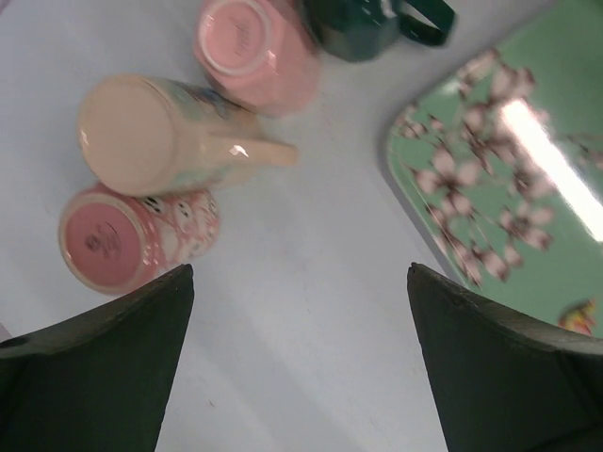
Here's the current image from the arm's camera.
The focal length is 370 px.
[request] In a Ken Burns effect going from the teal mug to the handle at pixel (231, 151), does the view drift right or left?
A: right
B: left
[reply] B
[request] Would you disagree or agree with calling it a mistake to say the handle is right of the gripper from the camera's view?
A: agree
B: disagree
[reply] A
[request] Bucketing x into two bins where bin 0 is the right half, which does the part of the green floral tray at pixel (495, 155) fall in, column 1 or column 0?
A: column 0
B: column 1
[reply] A
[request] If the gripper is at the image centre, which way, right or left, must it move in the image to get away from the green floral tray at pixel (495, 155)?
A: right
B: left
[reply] B
